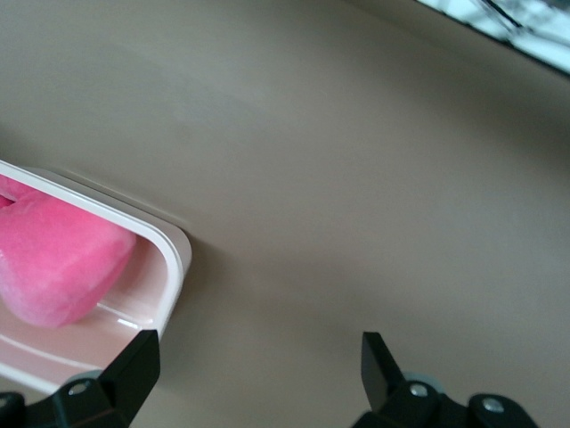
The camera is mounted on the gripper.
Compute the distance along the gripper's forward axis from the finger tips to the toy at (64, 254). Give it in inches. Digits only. 10.1
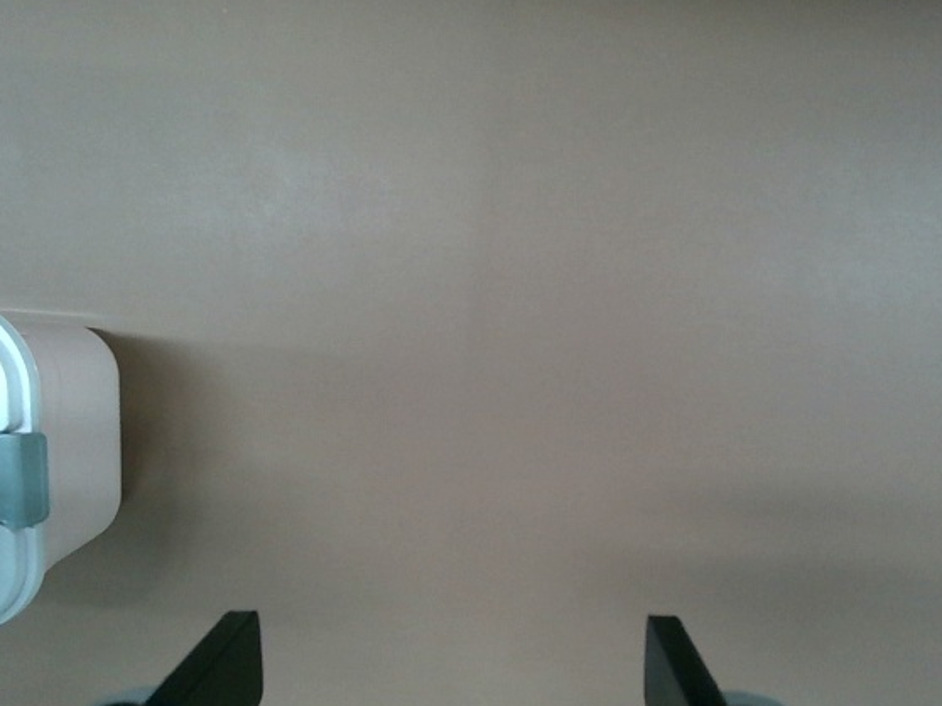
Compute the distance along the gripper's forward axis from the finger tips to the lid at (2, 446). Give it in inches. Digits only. 10.4
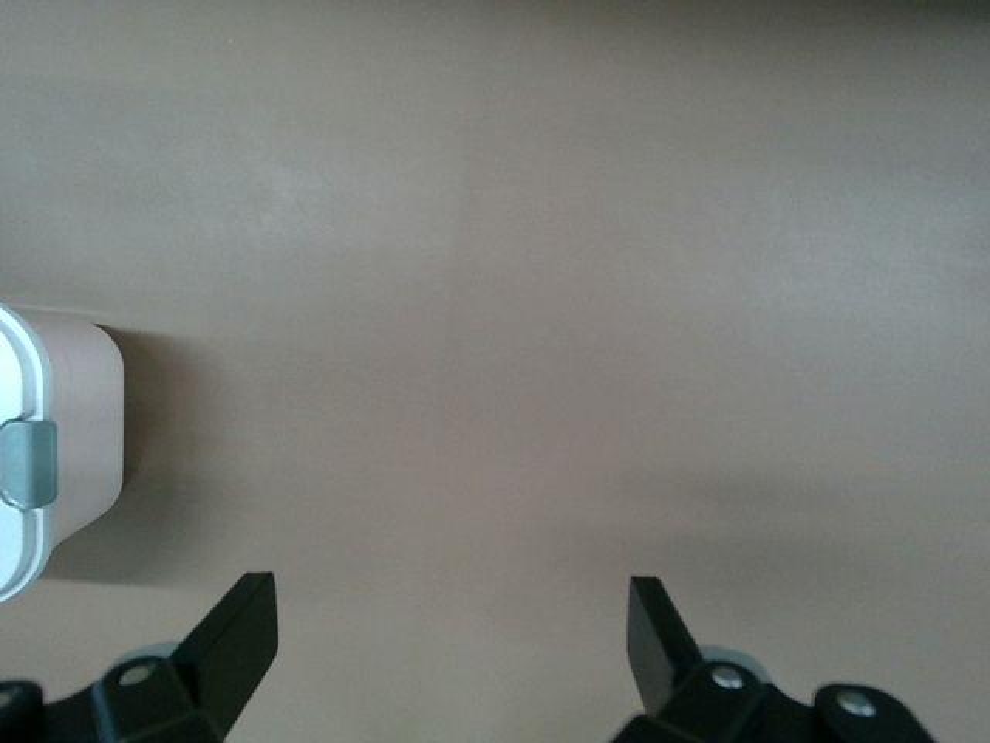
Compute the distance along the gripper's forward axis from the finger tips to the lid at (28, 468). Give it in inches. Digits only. 10.4
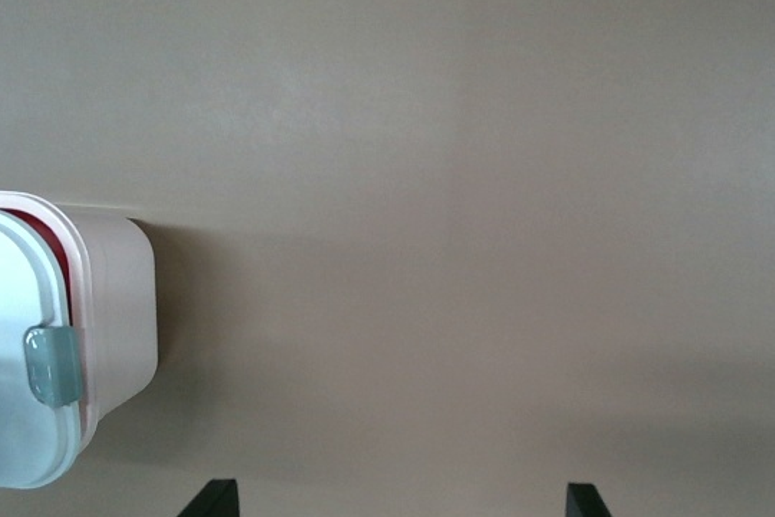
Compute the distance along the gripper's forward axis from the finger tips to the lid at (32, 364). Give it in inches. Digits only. 10.7
